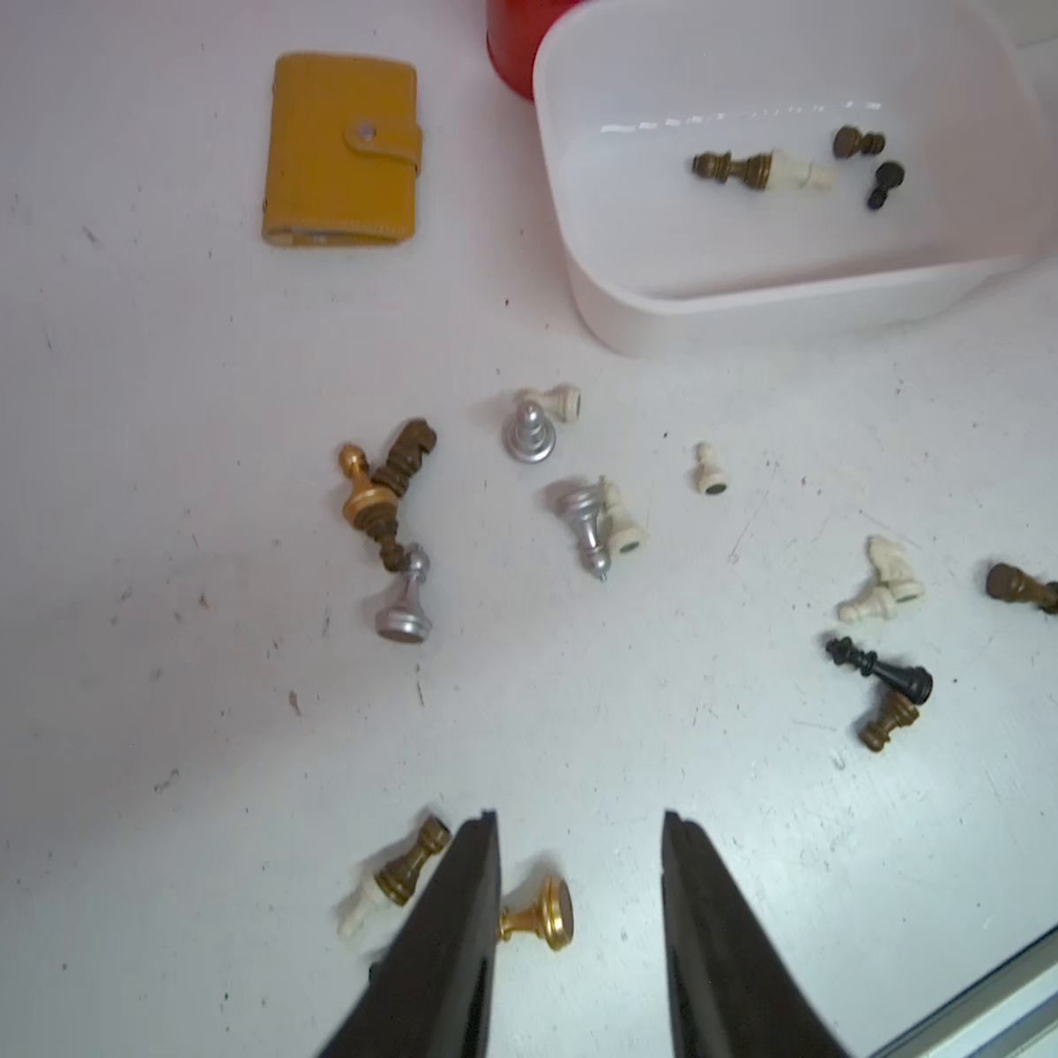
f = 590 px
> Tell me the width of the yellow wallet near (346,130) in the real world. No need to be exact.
3in
